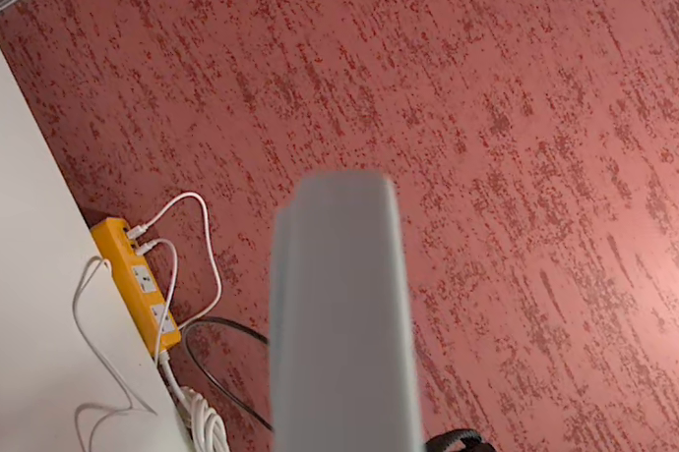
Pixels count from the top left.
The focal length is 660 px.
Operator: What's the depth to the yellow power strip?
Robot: 768 mm
